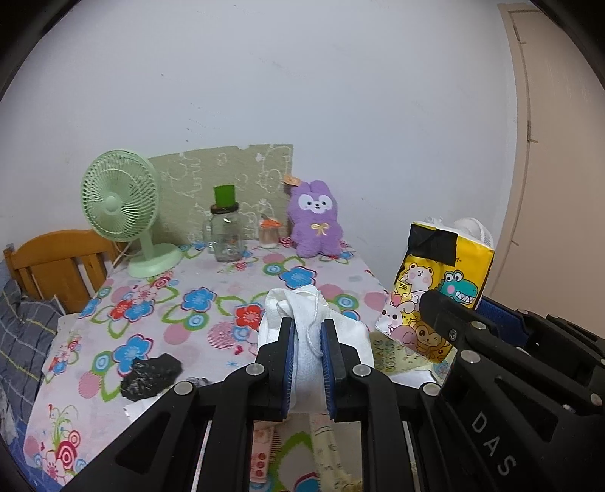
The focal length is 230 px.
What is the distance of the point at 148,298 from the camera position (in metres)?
0.417

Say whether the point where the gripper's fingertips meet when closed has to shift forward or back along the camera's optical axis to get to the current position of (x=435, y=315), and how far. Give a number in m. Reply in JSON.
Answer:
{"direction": "back", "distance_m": 0.029}

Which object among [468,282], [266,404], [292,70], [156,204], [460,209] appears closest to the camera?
[266,404]

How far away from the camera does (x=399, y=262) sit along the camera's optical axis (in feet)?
2.813

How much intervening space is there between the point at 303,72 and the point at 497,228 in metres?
1.106

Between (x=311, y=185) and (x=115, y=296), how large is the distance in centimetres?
59.2

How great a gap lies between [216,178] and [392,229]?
23.78 inches

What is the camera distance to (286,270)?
1.762ft

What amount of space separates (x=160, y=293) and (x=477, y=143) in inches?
46.63

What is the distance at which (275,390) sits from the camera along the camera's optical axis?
69 millimetres

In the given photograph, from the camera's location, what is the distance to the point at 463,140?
65.0 cm

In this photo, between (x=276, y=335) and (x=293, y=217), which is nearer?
(x=276, y=335)

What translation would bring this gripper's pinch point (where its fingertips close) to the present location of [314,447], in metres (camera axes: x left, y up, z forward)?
(-0.009, -0.133, 0.035)

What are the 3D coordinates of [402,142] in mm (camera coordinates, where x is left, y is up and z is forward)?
(-315, 396, 634)

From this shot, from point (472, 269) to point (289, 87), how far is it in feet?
2.126

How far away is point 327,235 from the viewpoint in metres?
0.582

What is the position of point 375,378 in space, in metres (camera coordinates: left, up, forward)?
(-0.024, -0.038, 0.069)

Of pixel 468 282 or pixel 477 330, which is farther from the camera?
pixel 468 282

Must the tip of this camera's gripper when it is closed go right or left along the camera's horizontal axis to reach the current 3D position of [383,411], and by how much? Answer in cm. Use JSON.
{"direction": "right", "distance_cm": 2.2}

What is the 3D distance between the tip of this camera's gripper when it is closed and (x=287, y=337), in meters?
0.034

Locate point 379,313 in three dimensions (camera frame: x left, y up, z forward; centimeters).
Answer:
(-13.7, -9.0, 40.9)

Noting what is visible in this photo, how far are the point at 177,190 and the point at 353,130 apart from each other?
1.784 ft

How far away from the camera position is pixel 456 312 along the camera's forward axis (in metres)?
0.087

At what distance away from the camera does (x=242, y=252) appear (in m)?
0.582

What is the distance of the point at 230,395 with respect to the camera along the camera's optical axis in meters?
0.060

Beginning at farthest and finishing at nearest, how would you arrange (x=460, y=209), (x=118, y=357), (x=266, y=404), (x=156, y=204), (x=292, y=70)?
(x=460, y=209) > (x=292, y=70) > (x=156, y=204) > (x=118, y=357) > (x=266, y=404)

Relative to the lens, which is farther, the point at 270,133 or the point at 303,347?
the point at 270,133
